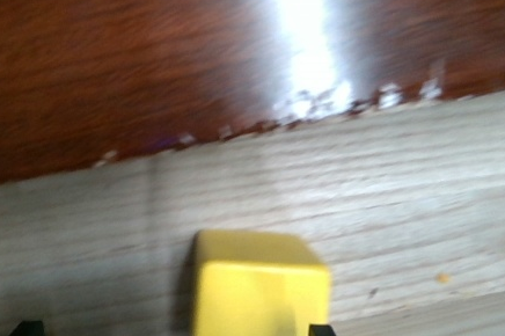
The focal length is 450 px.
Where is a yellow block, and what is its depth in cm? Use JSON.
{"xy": [262, 283], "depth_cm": 16.6}
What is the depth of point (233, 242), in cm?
19.1
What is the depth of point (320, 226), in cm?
21.6
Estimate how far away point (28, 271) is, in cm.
21.1
